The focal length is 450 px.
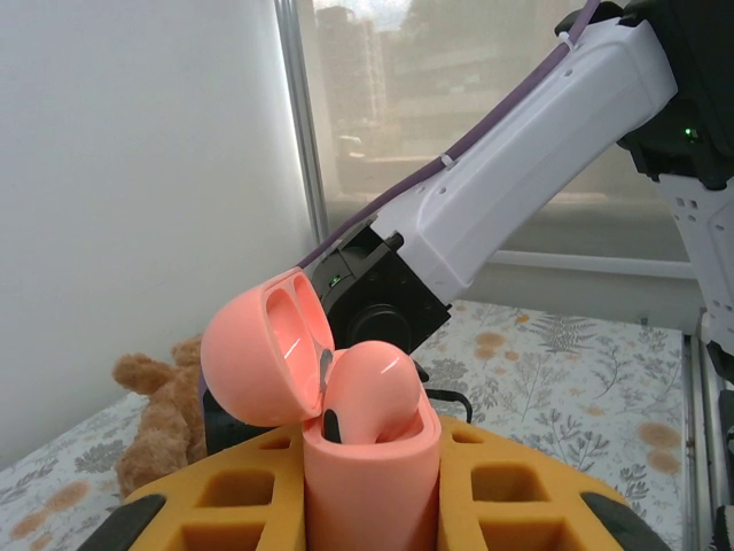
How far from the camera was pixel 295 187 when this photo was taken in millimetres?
1011

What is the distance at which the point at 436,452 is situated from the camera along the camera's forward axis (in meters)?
0.065

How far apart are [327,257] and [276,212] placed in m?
0.700

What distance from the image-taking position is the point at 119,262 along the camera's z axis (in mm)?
703

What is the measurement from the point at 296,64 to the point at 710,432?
888 millimetres

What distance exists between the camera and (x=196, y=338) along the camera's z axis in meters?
0.641

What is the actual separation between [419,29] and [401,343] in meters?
0.764

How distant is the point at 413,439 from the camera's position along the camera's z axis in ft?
0.213

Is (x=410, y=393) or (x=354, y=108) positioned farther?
(x=354, y=108)

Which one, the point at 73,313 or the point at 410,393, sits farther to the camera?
the point at 73,313

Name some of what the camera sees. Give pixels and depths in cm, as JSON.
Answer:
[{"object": "pink charging case", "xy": [369, 482], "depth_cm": 6.0}]

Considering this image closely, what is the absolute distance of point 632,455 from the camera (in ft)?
1.525

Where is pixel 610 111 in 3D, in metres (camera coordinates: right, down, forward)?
(0.138, -0.091, 0.248)

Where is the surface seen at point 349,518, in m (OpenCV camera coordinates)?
(-0.002, 0.034, 0.062)

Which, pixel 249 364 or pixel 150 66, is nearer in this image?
pixel 249 364

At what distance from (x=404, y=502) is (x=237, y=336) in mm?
33

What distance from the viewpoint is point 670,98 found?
9.93 inches

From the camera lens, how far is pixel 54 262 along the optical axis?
0.626 m
